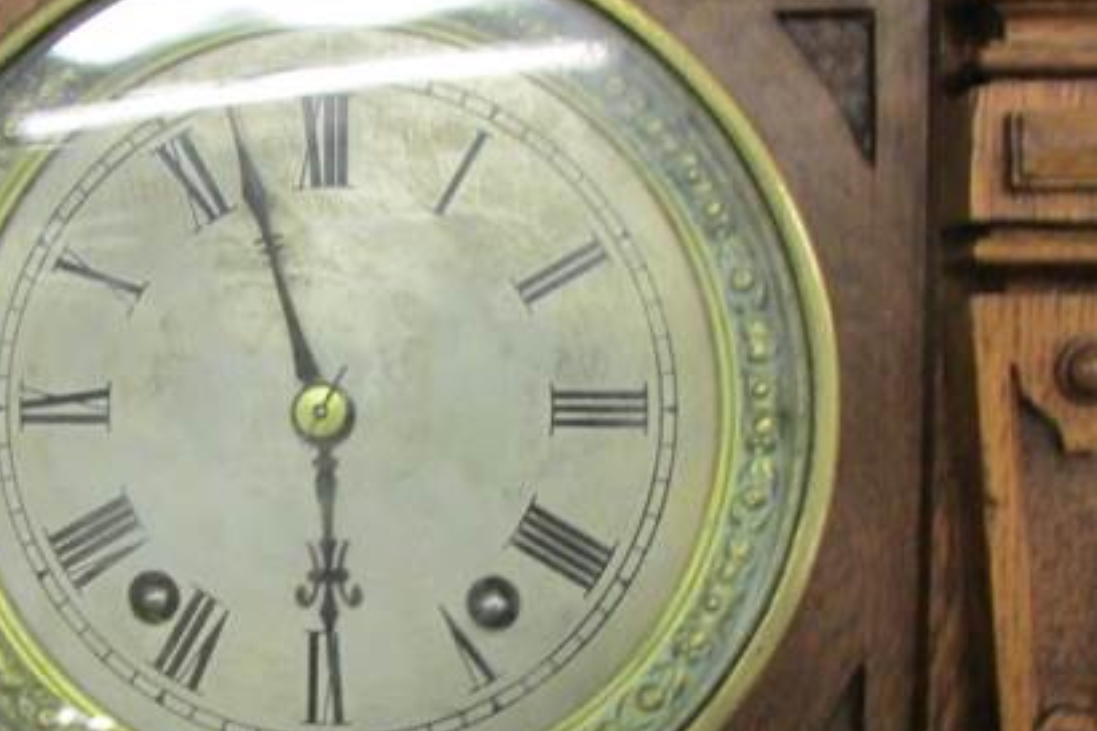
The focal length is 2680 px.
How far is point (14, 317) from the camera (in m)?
0.48
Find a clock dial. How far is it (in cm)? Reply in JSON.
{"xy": [338, 405], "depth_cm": 47.3}
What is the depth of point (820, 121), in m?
0.47
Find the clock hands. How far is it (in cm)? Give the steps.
Location: (325, 437)
Edge pixels: (234, 111), (341, 721)
Apparent span = sqrt((341 - 234)^2 + (721 - 111)^2) = 619 px
True span: about 10.9 cm
Distance = focal length * true span / apparent span = 2680 * 10.9 / 619 = 47.2 cm
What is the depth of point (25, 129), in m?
0.48
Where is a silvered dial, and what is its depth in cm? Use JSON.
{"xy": [341, 413], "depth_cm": 47.3}
